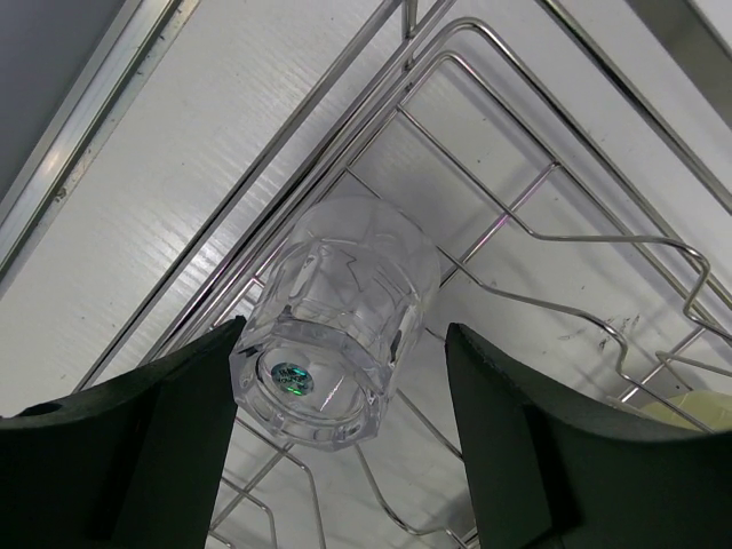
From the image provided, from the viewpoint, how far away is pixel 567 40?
0.620 feet

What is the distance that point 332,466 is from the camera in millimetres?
247

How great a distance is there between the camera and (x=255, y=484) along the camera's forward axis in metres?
0.24

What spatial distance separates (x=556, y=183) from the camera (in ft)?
0.68

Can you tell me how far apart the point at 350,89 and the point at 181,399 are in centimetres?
14.6

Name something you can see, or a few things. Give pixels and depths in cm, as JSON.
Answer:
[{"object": "dish rack", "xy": [550, 235], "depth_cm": 21.4}]

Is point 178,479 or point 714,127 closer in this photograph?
point 178,479

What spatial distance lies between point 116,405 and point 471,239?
170mm

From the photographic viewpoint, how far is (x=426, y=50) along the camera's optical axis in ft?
0.59

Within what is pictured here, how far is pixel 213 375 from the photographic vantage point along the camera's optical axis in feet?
0.38

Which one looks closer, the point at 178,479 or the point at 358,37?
the point at 178,479

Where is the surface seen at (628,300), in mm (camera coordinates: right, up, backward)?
(135, -12, -226)

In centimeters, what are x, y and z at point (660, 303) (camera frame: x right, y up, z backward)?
(15.2, -1.3, -22.8)

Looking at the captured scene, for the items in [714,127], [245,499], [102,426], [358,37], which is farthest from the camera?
[245,499]

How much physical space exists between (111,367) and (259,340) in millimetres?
133

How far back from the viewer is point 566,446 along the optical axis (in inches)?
2.42

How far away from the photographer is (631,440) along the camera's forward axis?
0.05m

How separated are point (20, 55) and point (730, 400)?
33.9cm
